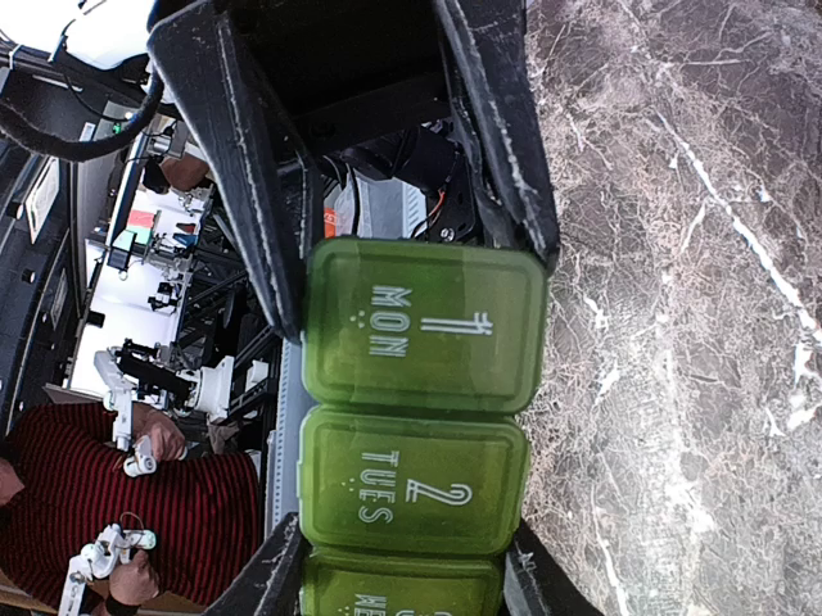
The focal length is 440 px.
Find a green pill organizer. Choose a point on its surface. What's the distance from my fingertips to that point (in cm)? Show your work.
Where the fingertips would meet: pixel (400, 532), depth ≈ 9.4 cm
Green pill organizer: pixel (418, 326), depth ≈ 7.2 cm
Ahead = object depth - fingertip depth = 7.2 - 9.4 = -2.2 cm
Right of the fingertips ≈ 0.3 cm
Down from the fingertips ≈ -4.9 cm
Straight-line distance = √(ahead² + right² + down²) = √((-2.2)² + 0.3² + (-4.9)²) = 5.4 cm
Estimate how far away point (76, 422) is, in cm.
82.2
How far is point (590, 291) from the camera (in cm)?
28.5
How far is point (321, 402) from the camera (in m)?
0.075
